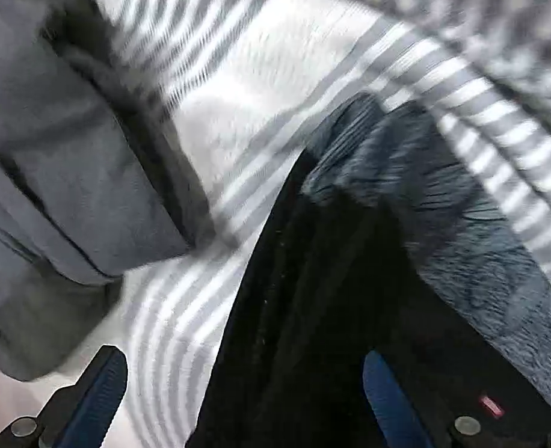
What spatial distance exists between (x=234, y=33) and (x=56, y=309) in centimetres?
18.9

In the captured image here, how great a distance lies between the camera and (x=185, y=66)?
0.191 metres

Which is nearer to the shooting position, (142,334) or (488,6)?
(488,6)

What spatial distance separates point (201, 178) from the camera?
195 millimetres

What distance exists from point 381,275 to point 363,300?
13mm

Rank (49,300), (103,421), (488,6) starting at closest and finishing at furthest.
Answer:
1. (103,421)
2. (488,6)
3. (49,300)

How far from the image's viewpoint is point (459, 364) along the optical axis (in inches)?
5.84

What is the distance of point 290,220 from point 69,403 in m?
0.112

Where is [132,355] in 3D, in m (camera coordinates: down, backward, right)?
(0.087, -0.220, -0.094)

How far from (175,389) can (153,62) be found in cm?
20.5

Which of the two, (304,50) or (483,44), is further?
(304,50)

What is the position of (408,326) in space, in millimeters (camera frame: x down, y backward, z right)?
(45, -155, 61)

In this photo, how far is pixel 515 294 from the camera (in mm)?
140

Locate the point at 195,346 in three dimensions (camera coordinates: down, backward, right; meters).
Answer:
(0.073, -0.208, -0.047)

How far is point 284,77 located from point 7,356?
265 mm

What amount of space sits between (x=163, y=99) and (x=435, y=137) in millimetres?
143

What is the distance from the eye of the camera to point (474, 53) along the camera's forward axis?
0.440ft

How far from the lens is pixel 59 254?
0.150 m

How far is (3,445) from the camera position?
0.053 meters

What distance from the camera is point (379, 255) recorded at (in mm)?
151

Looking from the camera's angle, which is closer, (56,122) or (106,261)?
(56,122)

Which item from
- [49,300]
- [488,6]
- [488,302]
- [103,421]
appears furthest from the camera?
[49,300]

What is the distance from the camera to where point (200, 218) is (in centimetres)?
19.7
